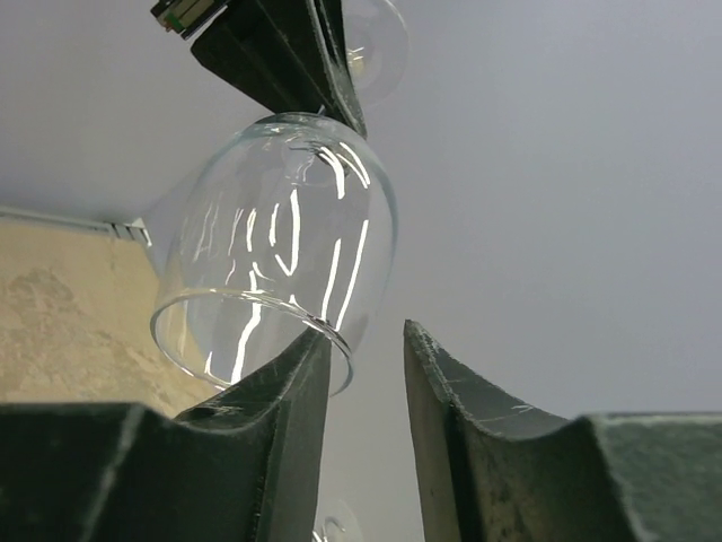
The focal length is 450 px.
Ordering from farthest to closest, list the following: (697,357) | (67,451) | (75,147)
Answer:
(75,147)
(697,357)
(67,451)

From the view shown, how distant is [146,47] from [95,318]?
0.345 metres

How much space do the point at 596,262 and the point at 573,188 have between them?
0.100 m

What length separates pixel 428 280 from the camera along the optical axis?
24.85 inches

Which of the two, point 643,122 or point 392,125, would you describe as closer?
point 643,122

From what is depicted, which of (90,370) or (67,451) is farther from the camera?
(90,370)

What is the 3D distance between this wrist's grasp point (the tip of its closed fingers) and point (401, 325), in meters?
0.497

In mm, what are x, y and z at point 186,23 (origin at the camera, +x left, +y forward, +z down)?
(76, 183, -106)

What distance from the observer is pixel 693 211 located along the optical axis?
0.530 meters

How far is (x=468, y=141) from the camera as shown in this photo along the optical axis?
61.6 centimetres

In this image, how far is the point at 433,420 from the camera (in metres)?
0.084

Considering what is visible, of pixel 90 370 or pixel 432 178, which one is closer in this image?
pixel 90 370

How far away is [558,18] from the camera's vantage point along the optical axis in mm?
583

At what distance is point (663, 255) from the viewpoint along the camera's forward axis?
53.8 centimetres

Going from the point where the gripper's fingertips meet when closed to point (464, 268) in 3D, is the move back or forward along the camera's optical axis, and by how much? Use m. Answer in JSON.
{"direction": "forward", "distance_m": 0.465}

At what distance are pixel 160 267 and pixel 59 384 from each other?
30.6cm

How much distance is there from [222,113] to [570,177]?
51.5 cm

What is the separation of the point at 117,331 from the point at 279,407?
617mm

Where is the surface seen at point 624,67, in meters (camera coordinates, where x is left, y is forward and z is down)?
(-0.323, 0.557, -0.267)

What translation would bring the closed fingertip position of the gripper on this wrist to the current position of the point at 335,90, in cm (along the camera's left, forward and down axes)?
(1.4, 4.6, -10.1)

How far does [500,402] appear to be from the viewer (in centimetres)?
8.0

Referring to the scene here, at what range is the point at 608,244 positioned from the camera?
1.831 ft

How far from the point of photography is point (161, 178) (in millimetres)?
738

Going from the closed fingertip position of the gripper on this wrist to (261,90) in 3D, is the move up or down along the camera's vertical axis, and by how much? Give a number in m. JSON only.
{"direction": "up", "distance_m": 0.103}

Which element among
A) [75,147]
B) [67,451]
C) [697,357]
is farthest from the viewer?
[75,147]

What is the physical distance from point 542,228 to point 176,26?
0.506m

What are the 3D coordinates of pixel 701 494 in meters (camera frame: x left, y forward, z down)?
(-0.023, 0.030, 0.015)
